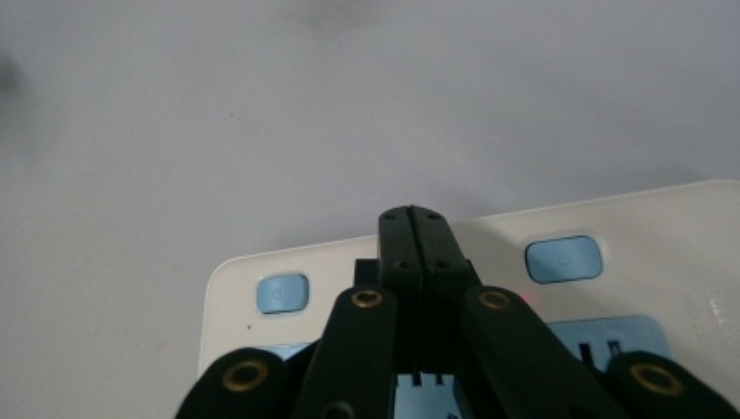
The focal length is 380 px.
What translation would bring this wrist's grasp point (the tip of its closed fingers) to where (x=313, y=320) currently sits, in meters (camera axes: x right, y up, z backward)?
(-0.026, -0.028, -0.004)

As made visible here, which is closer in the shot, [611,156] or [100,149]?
[611,156]

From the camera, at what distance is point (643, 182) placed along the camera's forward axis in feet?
0.408

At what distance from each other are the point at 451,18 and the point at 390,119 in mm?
57

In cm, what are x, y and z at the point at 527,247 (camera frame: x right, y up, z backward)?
(4.4, -1.0, -10.5)

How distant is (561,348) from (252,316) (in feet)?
0.315

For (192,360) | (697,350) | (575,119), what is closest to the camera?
(697,350)

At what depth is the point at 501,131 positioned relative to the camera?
0.482 ft

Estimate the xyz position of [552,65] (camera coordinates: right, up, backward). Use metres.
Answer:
(0.072, 0.057, -0.149)

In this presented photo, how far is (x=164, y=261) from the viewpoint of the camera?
183mm

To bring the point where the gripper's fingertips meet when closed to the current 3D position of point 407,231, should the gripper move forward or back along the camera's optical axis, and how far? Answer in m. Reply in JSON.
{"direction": "back", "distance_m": 0.021}

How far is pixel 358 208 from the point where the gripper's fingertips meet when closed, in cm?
4.6

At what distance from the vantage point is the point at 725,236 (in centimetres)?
9.1

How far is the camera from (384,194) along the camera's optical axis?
15.4 cm

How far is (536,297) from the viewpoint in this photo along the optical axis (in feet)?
0.326

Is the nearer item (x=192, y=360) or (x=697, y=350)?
(x=697, y=350)

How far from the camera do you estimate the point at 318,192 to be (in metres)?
0.166

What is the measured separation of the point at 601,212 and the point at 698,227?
21 mm

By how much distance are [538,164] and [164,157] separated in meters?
0.187

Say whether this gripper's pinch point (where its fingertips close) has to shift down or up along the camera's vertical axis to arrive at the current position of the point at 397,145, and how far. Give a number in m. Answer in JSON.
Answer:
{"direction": "up", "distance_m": 0.033}

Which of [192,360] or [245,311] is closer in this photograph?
[245,311]

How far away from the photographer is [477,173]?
0.473ft

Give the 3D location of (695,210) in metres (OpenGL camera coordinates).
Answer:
(0.082, 0.000, -0.094)

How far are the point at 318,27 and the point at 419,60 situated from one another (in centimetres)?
6.4

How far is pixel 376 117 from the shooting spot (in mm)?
168

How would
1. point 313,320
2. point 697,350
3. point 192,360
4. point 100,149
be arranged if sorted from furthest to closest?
1. point 100,149
2. point 192,360
3. point 313,320
4. point 697,350

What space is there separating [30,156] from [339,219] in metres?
0.240
